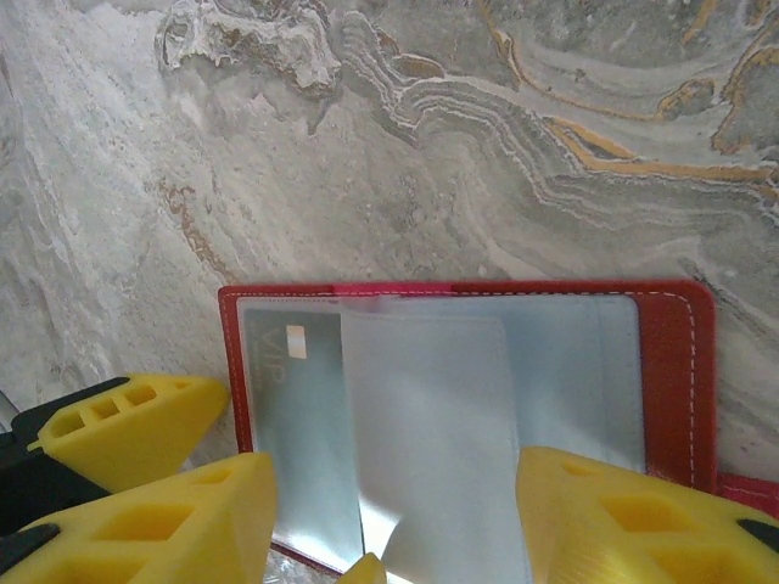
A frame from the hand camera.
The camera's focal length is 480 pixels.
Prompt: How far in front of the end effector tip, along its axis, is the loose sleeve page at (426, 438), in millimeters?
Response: ~31 mm

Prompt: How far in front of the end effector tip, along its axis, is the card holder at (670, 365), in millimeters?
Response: ~13 mm

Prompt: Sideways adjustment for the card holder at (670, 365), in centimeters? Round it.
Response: 6 cm right

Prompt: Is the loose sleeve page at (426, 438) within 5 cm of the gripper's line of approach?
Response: yep

